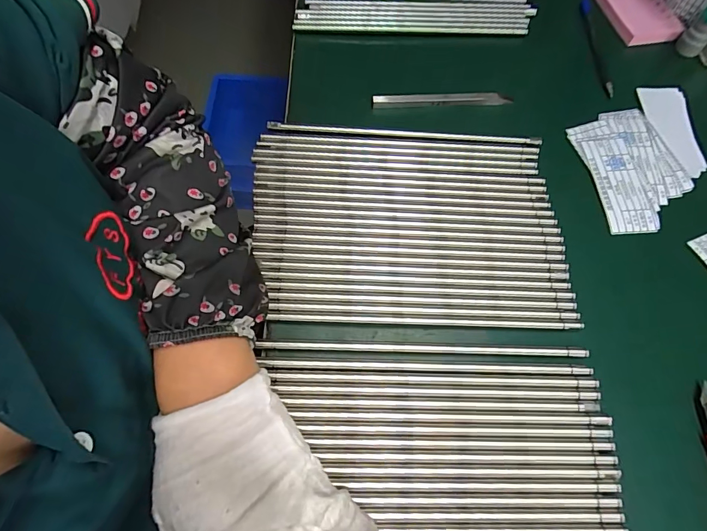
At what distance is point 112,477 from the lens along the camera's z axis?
0.654 feet

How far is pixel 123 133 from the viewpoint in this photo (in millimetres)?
230

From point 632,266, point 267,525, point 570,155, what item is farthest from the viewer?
point 570,155

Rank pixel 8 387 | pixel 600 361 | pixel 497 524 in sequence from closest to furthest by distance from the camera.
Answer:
pixel 8 387
pixel 497 524
pixel 600 361

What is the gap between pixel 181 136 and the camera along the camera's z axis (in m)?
0.250

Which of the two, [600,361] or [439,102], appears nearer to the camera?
[600,361]

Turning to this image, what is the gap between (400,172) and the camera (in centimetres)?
33.7

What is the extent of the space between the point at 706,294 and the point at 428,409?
247 millimetres

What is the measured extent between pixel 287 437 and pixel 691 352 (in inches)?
11.56

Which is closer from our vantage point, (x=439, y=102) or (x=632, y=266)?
(x=632, y=266)

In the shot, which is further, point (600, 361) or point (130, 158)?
point (600, 361)

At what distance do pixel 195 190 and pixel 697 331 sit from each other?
371mm

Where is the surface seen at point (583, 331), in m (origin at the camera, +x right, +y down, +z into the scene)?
(0.169, 0.048, 0.285)

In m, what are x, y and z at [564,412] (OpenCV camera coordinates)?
(0.143, 0.099, 0.262)

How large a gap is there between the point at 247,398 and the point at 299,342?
0.196 ft

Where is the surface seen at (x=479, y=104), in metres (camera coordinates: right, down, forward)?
(0.122, -0.155, 0.381)

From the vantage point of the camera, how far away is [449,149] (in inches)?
13.62

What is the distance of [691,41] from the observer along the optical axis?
1.348 feet

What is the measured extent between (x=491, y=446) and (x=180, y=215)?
239mm

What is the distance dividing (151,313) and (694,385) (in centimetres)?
36.0

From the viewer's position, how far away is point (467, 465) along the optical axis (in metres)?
0.247

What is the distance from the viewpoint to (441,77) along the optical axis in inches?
18.48

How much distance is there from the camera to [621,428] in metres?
0.257
